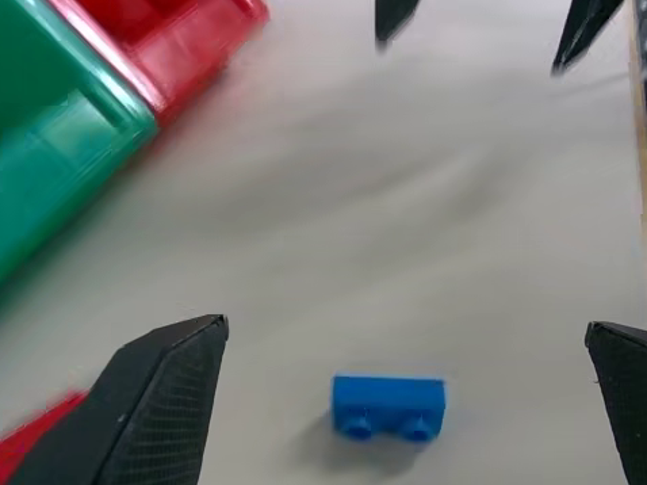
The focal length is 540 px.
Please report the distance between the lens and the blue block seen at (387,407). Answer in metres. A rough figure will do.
About 0.16 metres from the camera.
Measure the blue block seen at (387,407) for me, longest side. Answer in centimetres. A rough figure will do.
Probably 3 centimetres.
